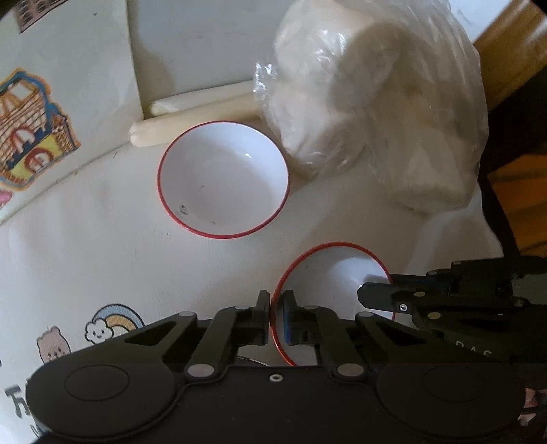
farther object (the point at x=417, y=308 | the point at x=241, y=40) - The point at x=241, y=40.
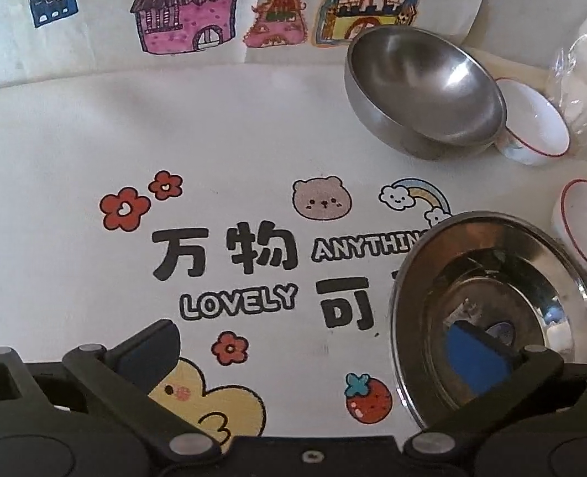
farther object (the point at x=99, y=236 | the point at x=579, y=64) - The point at x=579, y=64.
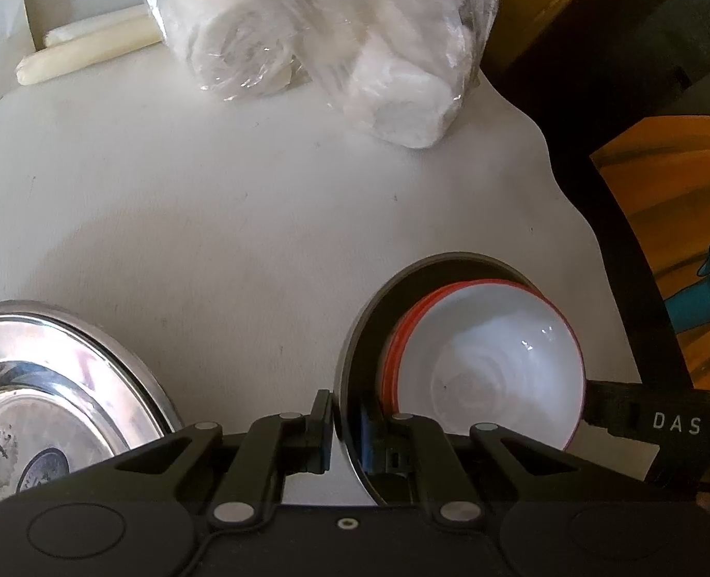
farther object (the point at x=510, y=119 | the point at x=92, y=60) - The point at x=510, y=119.
